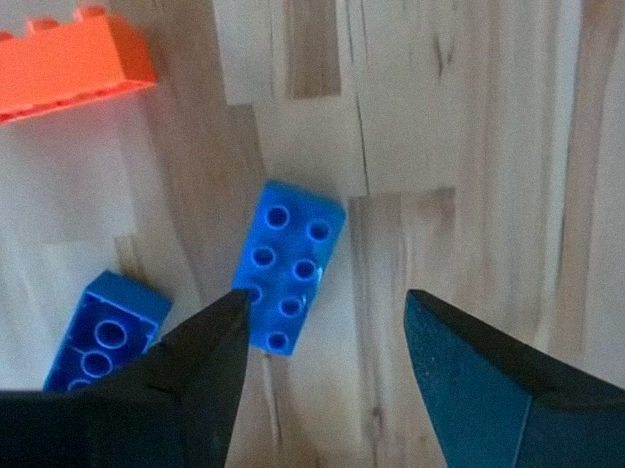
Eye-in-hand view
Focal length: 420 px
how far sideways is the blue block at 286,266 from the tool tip 0.5 in to the left, more or less.
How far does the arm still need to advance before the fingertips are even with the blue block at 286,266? 2.0 in from the fingertips.
